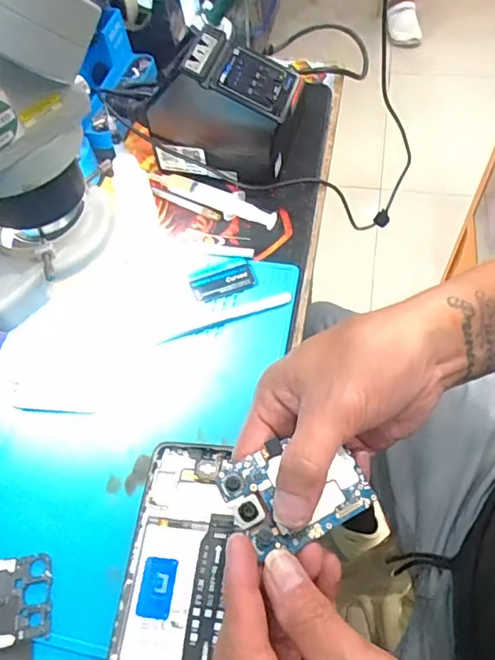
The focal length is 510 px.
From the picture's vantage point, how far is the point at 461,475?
1.604 feet

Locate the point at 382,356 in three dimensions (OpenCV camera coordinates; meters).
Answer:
(0.062, 0.012, 0.233)

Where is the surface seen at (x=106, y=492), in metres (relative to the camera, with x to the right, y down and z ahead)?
(-0.098, 0.114, 0.357)

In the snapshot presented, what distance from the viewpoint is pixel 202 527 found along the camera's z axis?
331 millimetres

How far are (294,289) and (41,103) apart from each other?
0.245 meters

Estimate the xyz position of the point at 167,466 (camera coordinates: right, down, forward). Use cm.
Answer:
(-5.6, 9.6, 35.8)

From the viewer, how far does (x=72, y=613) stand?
31.6cm

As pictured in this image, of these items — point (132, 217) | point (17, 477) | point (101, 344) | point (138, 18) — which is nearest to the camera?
point (17, 477)

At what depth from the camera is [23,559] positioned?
33.3cm

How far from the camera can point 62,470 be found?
0.365 m

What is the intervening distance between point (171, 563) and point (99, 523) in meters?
0.061

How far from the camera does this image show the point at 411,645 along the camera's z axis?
1.507 ft

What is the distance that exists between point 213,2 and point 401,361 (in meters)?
1.755

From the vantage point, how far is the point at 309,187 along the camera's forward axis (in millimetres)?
498

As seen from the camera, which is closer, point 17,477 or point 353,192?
point 17,477

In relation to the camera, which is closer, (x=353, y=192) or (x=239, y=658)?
(x=239, y=658)

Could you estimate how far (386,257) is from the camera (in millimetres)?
1524

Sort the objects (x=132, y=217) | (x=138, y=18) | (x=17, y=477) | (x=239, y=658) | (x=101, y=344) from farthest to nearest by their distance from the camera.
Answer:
(x=138, y=18), (x=132, y=217), (x=101, y=344), (x=17, y=477), (x=239, y=658)

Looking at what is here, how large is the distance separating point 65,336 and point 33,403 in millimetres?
62

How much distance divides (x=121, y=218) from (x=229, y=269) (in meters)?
0.115

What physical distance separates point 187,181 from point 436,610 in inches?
17.75

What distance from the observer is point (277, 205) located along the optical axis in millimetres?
492

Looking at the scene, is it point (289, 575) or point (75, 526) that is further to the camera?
point (75, 526)
